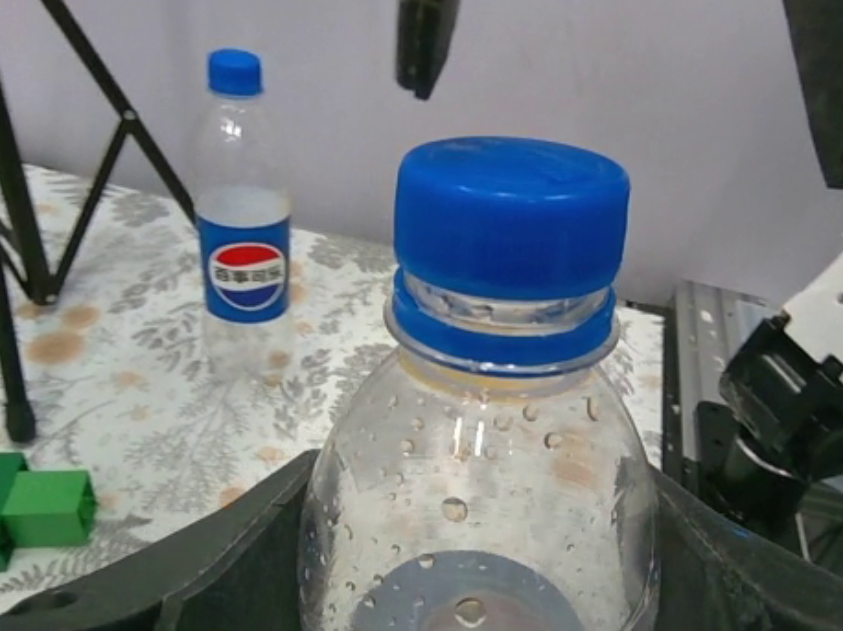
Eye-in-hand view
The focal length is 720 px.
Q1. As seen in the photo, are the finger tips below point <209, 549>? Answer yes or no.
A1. no

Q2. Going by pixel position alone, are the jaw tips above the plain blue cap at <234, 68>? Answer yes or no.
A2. no

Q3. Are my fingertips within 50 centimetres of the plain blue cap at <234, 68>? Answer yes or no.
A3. yes

